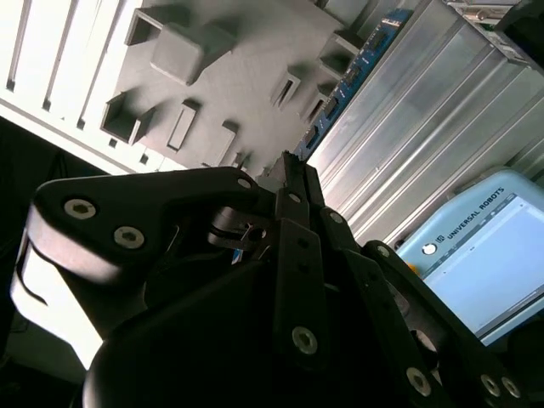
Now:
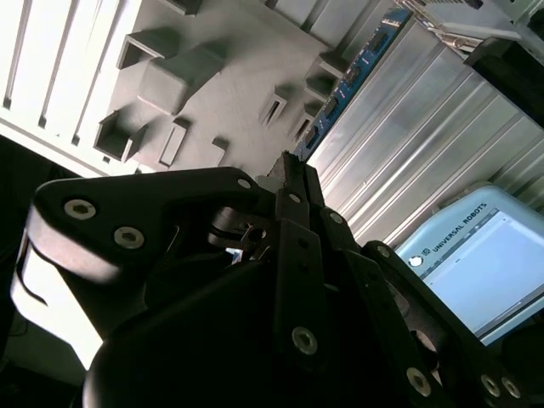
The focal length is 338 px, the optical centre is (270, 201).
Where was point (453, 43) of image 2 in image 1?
[476, 16]
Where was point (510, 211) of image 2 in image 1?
[528, 196]
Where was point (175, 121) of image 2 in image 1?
[184, 102]
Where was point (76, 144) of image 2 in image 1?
[81, 128]
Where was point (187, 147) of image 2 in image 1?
[196, 130]
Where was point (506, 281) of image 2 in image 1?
[521, 270]
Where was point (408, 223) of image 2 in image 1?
[421, 210]
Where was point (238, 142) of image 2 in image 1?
[248, 125]
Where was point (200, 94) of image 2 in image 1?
[210, 74]
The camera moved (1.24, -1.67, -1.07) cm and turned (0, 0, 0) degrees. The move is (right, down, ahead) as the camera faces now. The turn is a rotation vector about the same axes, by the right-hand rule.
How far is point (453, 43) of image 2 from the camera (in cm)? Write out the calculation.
In image 1: (476, 16)
Lens distortion: small
Without the rotation = (476, 16) rotated by (0, 0, 0) degrees = (476, 16)
Shift in y = 16 − 43 = -27 px
Pixels from centre = 16 − 201 = -185 px
Depth = (focal length × move down − pixels from centre × move ahead) / shift = (338 × (-1.67) − (-185) × (-1.07)) / (-27) = (-564.46 − 197.95) / (-27) = -762.41 / (-27) = 28.2 cm
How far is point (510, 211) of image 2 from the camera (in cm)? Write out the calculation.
In image 1: (528, 196)
Lens distortion: small
Without the rotation = (528, 196) rotated by (0, 0, 0) degrees = (528, 196)
Shift in x = 528 − 510 = 18 px
Pixels from centre = 528 − 270 = 258 px
Depth = (focal length × move right − pixels from centre × move ahead) / shift = (338 × 1.24 − 258 × (-1.07)) / 18 = (419.12 − (-276.06)) / 18 = 695.18 / 18 = 38.6 cm
